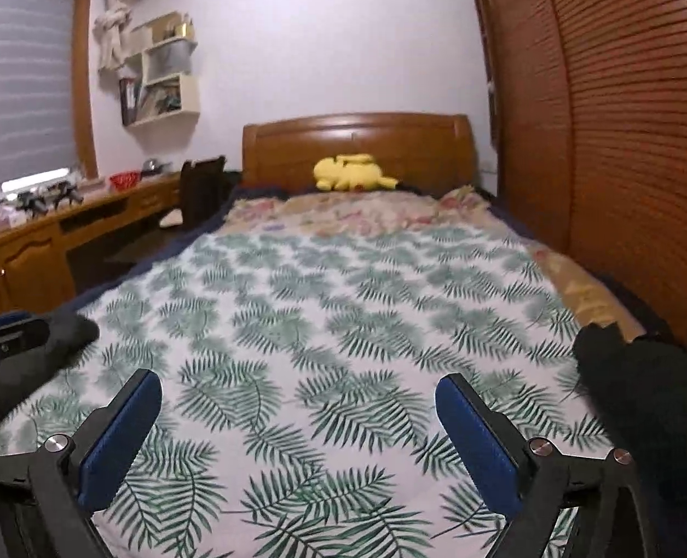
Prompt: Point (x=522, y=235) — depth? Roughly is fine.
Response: 4 feet.

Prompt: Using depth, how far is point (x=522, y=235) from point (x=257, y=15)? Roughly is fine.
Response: 7 feet.

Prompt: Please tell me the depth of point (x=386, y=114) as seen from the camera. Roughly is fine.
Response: 6 feet.

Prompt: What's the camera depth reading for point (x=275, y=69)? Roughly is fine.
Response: 6 feet.

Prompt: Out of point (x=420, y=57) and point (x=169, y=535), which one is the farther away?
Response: Point (x=420, y=57).

